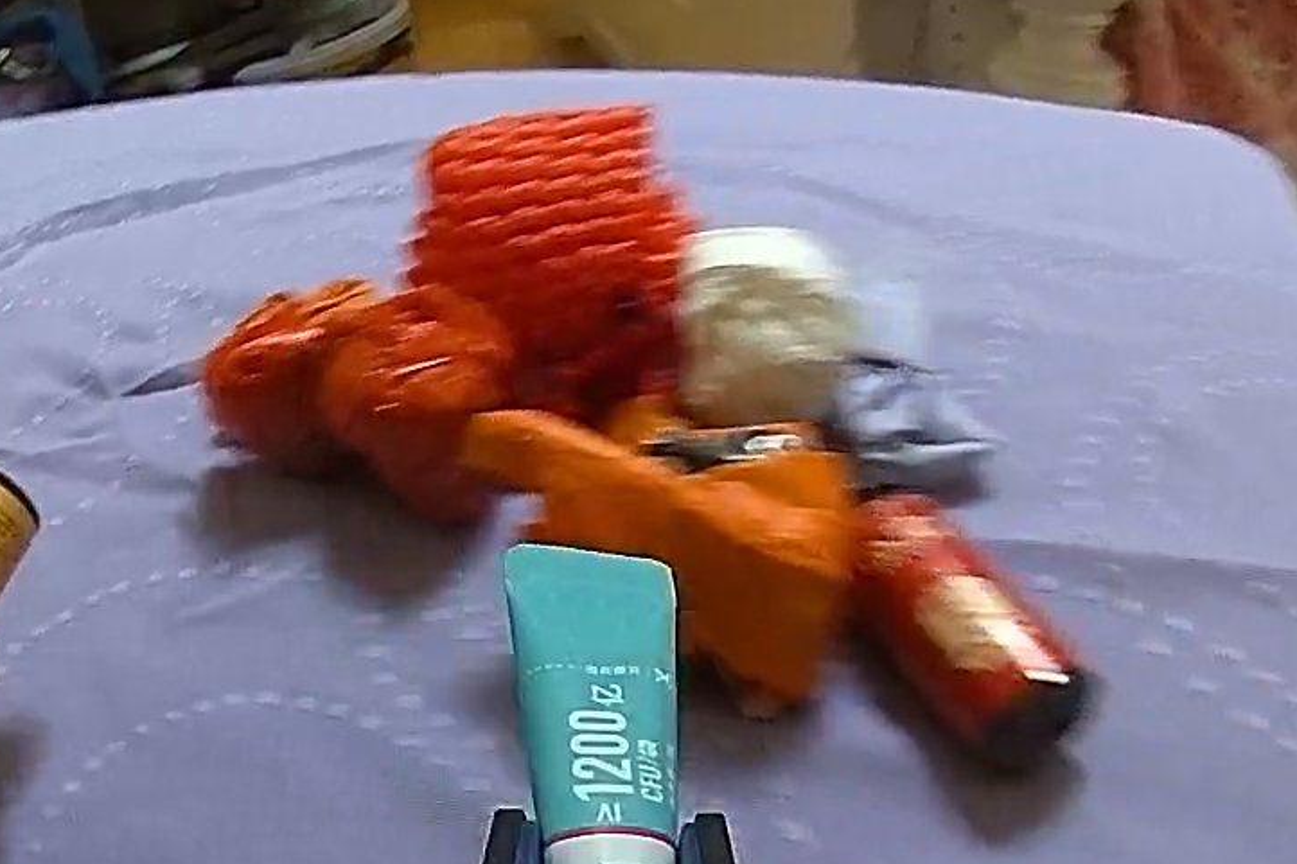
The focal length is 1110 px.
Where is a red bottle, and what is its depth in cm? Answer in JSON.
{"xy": [992, 670], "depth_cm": 16.6}
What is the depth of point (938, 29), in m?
0.811
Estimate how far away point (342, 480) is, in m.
0.250
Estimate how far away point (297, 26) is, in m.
2.224
